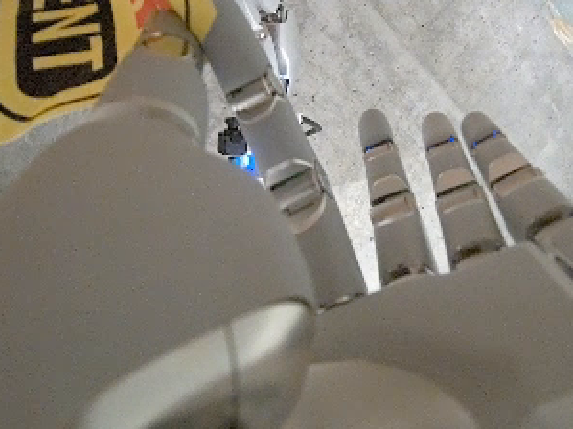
sensor-to-surface at (370,90) distance: 91.5 cm
foreground pick, the surface at (552,100) vs the surface at (343,29): The surface at (343,29)
the surface at (349,205) range from camera: 98.1 cm
